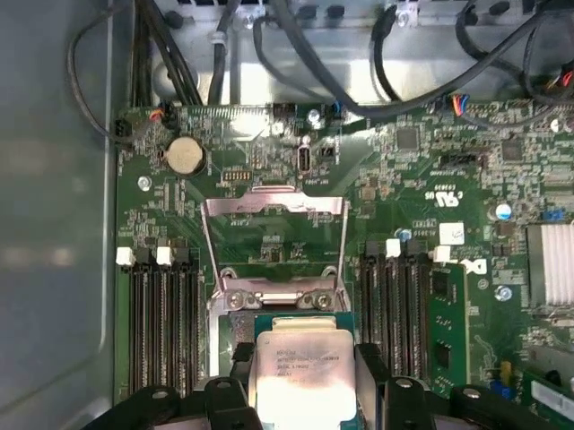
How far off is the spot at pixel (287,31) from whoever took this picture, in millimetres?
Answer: 141
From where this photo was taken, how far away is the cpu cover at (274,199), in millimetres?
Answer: 194
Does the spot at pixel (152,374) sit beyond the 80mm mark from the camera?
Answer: yes
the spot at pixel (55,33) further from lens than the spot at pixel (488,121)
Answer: no
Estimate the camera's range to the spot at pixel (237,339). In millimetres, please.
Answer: 183
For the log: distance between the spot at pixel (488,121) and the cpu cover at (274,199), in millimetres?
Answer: 127
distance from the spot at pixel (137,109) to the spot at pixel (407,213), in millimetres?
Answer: 162
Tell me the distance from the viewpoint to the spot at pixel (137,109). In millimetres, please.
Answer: 201
